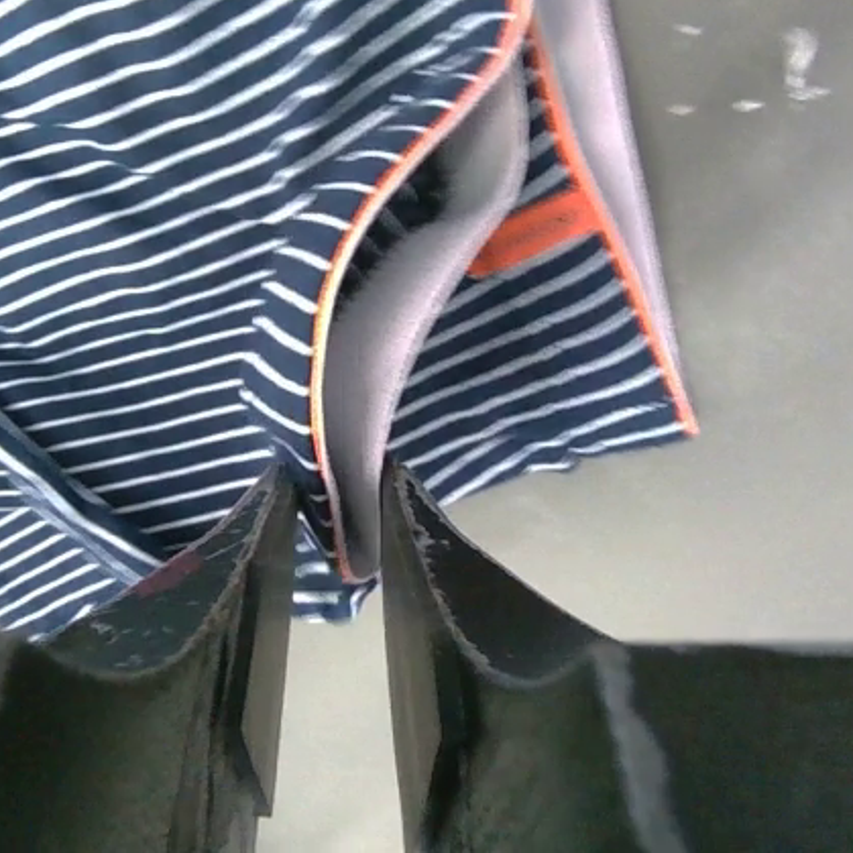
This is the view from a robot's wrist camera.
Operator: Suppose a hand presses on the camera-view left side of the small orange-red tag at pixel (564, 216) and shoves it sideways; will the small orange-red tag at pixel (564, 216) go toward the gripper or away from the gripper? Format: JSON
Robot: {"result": "away from the gripper"}
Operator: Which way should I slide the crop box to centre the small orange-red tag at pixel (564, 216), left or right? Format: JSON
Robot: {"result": "right"}
